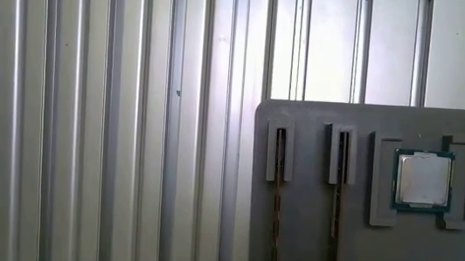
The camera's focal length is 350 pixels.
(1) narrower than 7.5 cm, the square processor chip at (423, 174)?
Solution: Yes
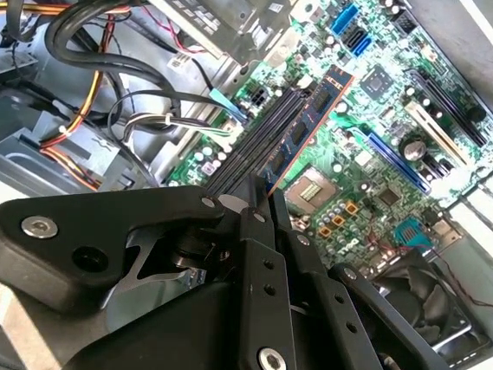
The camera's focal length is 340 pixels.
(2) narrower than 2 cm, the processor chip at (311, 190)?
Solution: No
